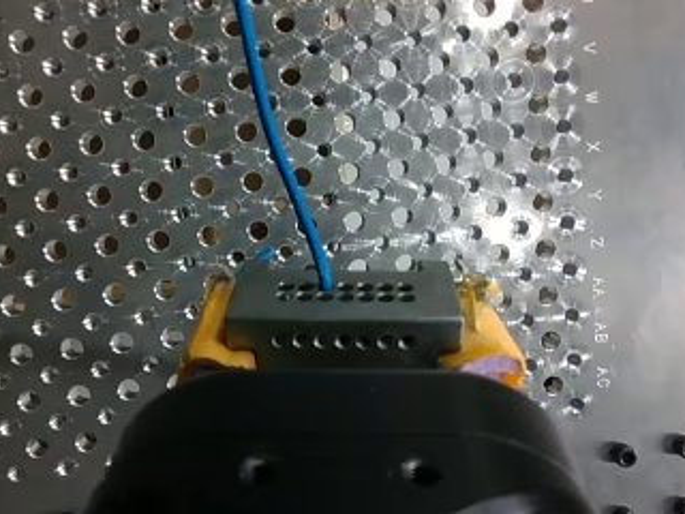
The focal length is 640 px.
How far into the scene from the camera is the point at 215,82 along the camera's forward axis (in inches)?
9.99

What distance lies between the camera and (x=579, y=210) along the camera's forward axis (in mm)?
273

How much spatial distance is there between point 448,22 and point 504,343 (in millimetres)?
178

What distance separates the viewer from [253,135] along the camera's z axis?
0.853 ft

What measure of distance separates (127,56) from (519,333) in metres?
0.20

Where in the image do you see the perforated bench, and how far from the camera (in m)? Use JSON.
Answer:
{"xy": [28, 129], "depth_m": 0.250}

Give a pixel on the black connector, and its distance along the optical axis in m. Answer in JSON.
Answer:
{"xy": [341, 311], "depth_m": 0.118}

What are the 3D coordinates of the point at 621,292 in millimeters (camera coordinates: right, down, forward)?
(121, 15, 279)

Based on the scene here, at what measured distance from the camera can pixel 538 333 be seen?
0.28 metres

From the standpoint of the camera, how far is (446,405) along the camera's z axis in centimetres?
8.2

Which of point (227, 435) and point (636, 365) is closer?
point (227, 435)

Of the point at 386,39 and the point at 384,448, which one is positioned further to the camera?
the point at 386,39

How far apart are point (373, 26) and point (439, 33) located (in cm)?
2.7

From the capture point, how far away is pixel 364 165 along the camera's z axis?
0.26 meters

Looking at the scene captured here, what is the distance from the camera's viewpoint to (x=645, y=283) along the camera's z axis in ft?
0.92

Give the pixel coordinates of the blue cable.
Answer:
(281, 161)

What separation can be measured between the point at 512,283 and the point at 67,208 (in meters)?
0.18

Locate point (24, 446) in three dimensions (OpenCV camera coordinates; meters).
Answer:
(-0.131, 0.078, 0.264)

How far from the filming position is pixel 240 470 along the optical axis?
73 millimetres
